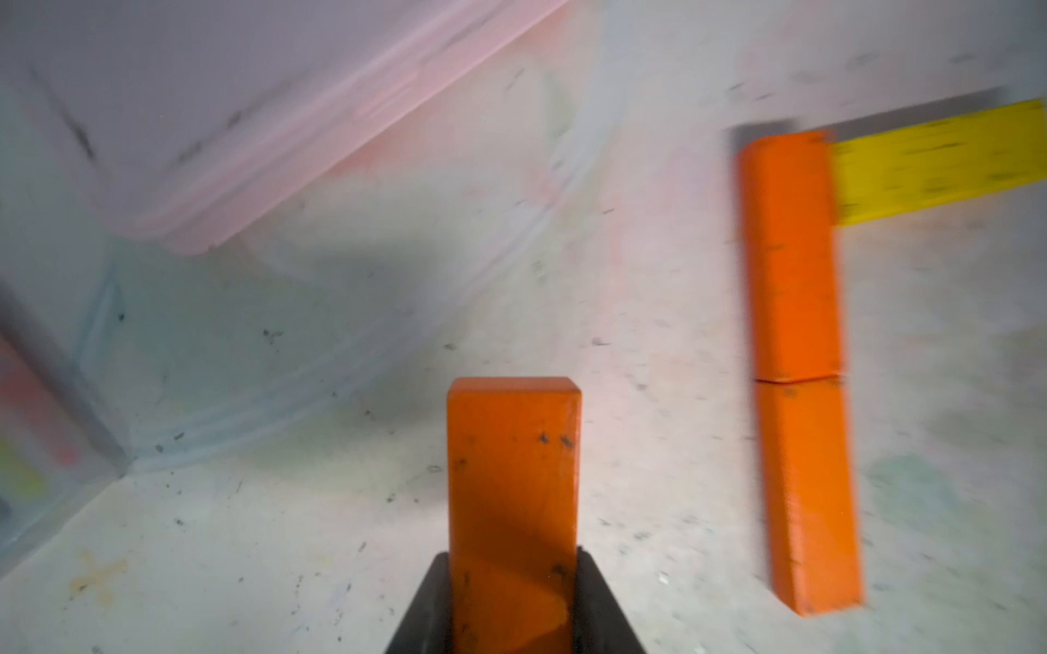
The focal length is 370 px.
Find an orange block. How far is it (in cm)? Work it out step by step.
Pixel: (513, 480)
Endpoints: (449, 515), (577, 515)
Size in the image = 577 - 449 = 128 px
Actual size ≈ 2.7 cm
Distance = focal length × actual size / size in the image = 370 × 2.7 / 128 = 7.8 cm
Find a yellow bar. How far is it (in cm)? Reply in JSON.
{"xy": [936, 164], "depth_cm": 14.0}
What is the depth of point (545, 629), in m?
0.079
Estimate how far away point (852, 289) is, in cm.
15.4
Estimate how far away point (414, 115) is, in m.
0.142
